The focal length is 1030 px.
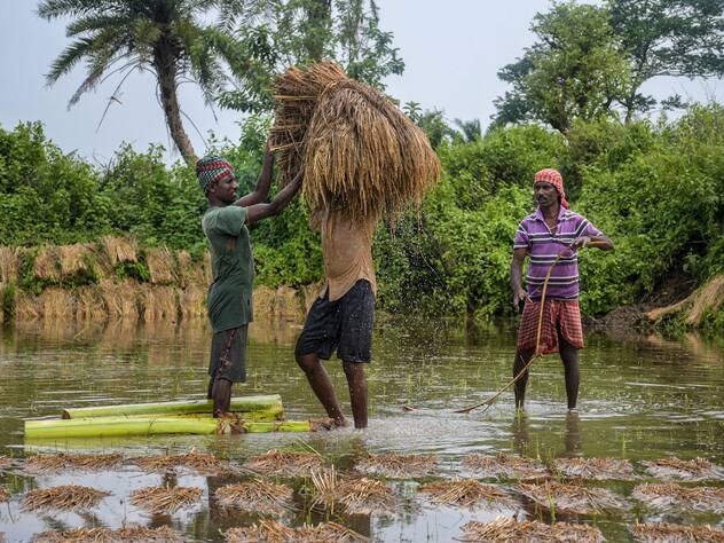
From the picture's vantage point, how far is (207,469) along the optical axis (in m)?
5.65

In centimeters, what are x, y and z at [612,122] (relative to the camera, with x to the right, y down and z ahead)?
(716, -427, 2943)

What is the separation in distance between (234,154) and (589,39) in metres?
16.5

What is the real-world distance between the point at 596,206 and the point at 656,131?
224 inches

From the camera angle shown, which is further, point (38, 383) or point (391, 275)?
point (391, 275)

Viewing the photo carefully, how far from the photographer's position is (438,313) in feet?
73.5

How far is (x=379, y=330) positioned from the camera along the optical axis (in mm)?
19075

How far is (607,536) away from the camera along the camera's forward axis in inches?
171

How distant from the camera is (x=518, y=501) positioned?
498cm

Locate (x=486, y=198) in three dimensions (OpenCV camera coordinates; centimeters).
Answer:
(296, -173, 2455)

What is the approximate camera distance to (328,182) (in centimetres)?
684

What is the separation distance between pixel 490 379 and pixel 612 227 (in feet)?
37.5

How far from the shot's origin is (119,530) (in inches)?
171

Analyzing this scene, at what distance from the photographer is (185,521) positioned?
462 cm

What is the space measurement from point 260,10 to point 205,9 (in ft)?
17.6

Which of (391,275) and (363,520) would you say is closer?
(363,520)

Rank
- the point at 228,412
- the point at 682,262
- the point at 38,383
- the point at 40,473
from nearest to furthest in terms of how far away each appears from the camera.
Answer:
the point at 40,473 → the point at 228,412 → the point at 38,383 → the point at 682,262

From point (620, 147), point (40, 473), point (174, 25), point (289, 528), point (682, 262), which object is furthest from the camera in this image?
point (174, 25)

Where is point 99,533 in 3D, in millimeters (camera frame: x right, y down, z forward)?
(-1088, 1083, 4290)

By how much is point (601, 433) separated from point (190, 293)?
55.9ft

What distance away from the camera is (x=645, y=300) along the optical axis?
2061cm

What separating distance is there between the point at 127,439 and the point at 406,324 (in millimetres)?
13777

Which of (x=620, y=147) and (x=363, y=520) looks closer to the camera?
(x=363, y=520)
